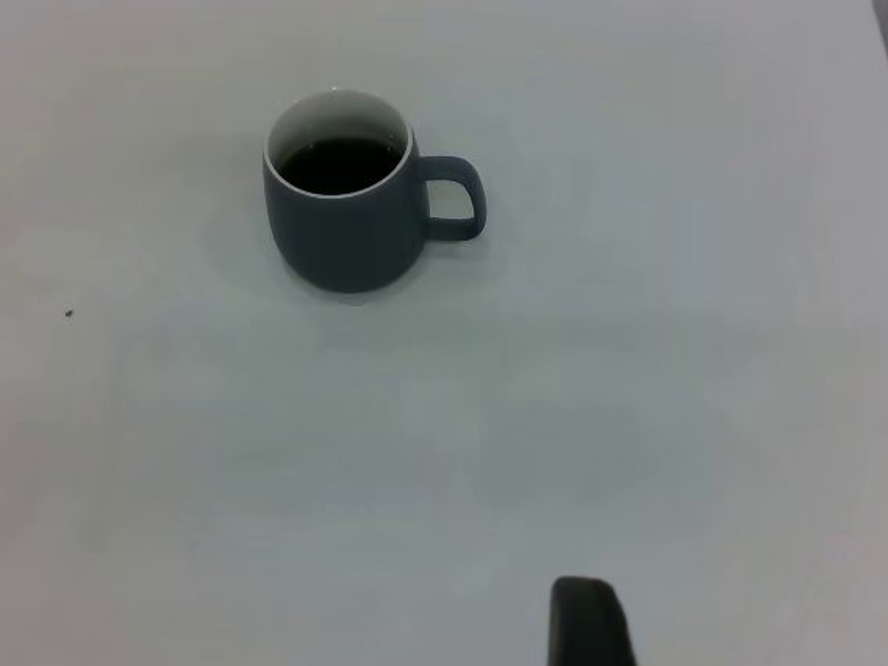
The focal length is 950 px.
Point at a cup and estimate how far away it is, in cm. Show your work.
Position in the image: (350, 241)
Opposite edges: (315, 95), (409, 268)
Apparent span = √((409 - 315)² + (268 - 95)²) = 197 px
Physical span ≈ 11.1 cm
Distance = focal length × physical span / apparent span = 950 × 11.1 / 197 = 53.5 cm
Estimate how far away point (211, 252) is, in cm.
57.4
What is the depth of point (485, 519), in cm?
49.2
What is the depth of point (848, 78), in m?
0.64
